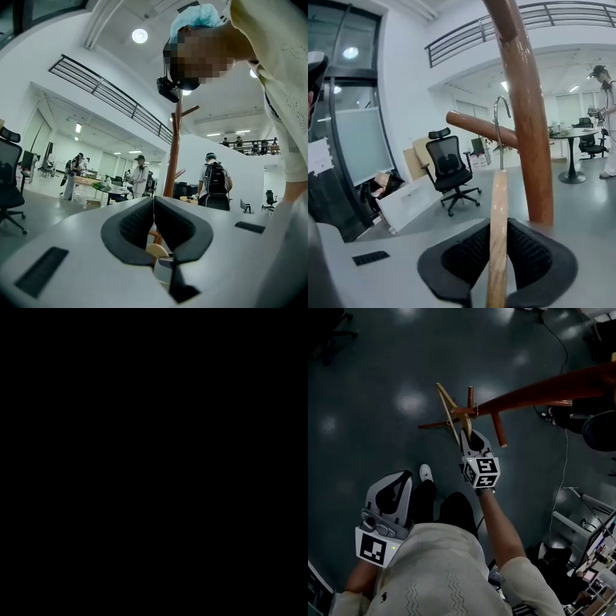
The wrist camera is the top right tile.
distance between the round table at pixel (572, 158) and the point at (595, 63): 11.9 ft
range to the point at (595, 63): 5.6 ft
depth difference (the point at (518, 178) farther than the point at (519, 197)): 2.3 ft
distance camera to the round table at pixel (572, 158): 4.3 ft
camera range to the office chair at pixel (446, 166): 6.9 ft
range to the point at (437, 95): 12.0 ft
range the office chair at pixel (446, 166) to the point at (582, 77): 19.7 ft
